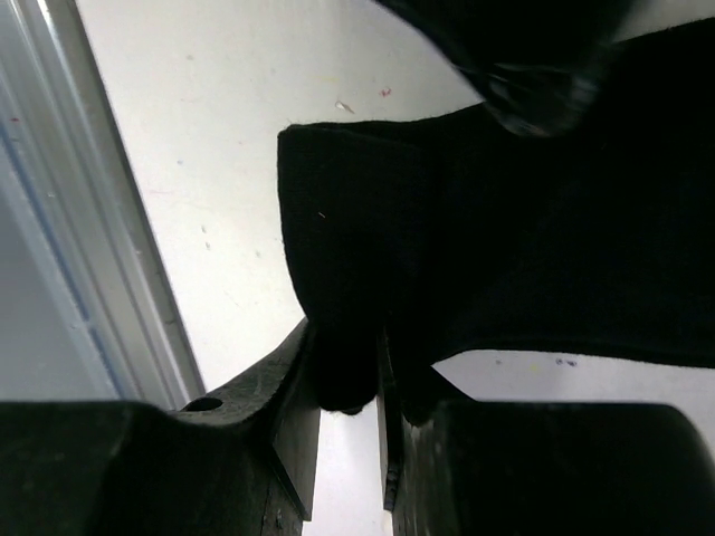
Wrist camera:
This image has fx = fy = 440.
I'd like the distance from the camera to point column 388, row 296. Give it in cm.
Depth: 13 centimeters.
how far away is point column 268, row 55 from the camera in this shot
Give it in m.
Approximately 0.14 meters.
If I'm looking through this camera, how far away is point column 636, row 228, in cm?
I'd say 11 centimeters.
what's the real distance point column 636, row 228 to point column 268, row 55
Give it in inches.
Around 5 inches.
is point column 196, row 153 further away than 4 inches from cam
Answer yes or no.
Yes.
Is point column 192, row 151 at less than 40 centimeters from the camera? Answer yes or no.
Yes.
